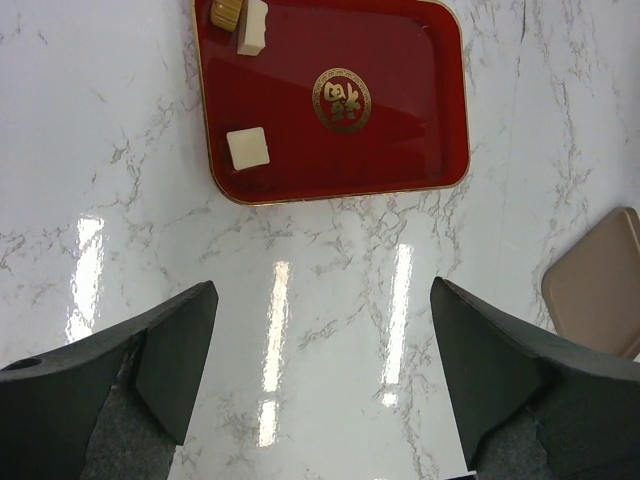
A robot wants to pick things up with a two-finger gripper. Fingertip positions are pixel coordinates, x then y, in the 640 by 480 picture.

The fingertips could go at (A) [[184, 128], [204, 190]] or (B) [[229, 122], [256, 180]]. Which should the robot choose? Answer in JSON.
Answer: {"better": "B", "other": "misses"}

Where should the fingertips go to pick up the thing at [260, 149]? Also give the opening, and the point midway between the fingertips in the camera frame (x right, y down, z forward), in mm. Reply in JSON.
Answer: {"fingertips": [[222, 126], [265, 175]], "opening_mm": 48, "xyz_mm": [-62, -68, 299]}

